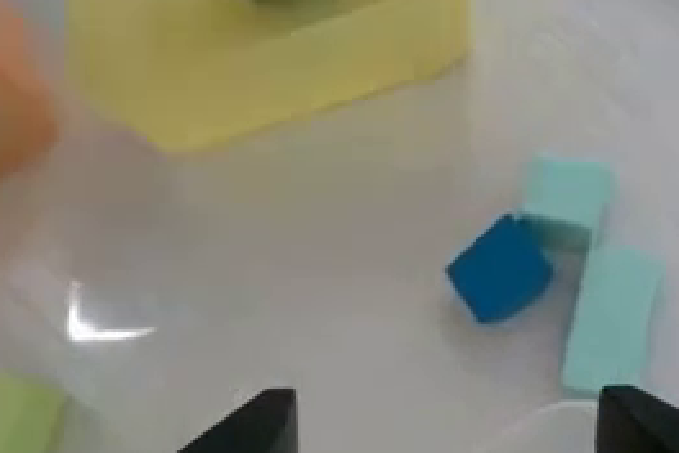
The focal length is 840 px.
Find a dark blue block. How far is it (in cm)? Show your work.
Pixel: (500, 271)
Edge pixels: (464, 298), (537, 245)
Apparent span = sqrt((537 - 464)^2 + (298 - 245)^2) = 90 px
True span ≈ 3.7 cm
Depth = focal length * true span / apparent span = 840 * 3.7 / 90 = 34.5 cm
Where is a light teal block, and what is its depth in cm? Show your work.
Pixel: (608, 348)
Edge pixels: (599, 391), (628, 247)
Apparent span = sqrt((628 - 599)^2 + (391 - 247)^2) = 147 px
True span ≈ 6.1 cm
Depth = focal length * true span / apparent span = 840 * 6.1 / 147 = 34.9 cm
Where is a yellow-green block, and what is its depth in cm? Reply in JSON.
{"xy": [9, 438], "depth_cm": 37.2}
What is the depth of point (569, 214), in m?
0.34
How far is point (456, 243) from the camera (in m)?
0.38
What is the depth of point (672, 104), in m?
0.37
